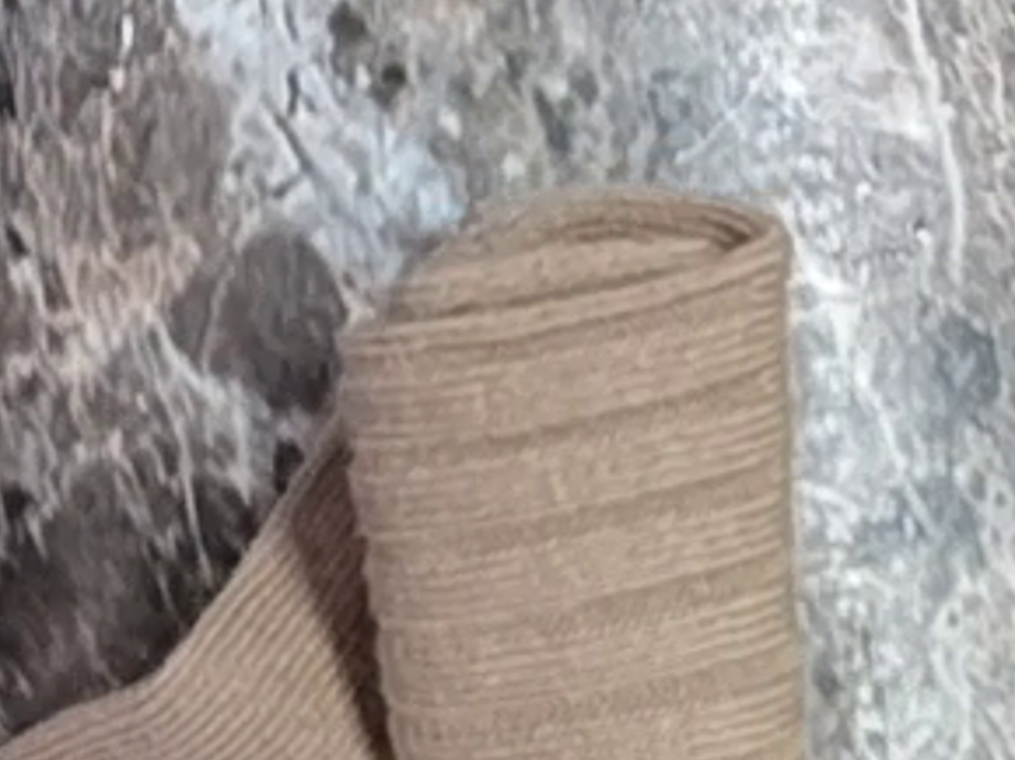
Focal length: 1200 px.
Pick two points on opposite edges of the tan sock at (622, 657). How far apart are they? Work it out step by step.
Physical size: about 3.1 cm
Opposite edges: (384, 665), (797, 652)
Apparent size = sqrt((797 - 384)^2 + (665 - 652)^2) = 413 px
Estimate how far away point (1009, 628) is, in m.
0.12
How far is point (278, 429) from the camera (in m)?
0.10
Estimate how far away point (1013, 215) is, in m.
0.12
